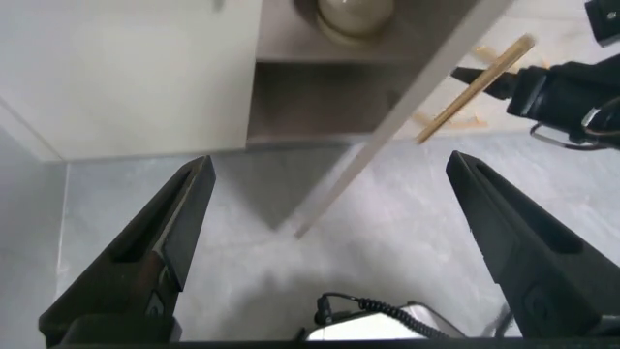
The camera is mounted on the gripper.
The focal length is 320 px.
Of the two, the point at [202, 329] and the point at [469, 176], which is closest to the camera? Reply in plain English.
Of the point at [202, 329] and the point at [469, 176], the lower depth value goes to the point at [469, 176].
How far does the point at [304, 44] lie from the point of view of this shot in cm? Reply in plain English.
Relative to the camera, the point at [304, 44] sits at a depth of 56.0 cm.
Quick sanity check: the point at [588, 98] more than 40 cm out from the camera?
No
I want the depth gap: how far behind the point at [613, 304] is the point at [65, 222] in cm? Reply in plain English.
The additional distance from the camera to the point at [65, 222], beyond the point at [613, 304], is 64.8 cm.
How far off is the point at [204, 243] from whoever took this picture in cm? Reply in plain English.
In this image, the depth of the point at [204, 243] is roughly 78.1 cm.
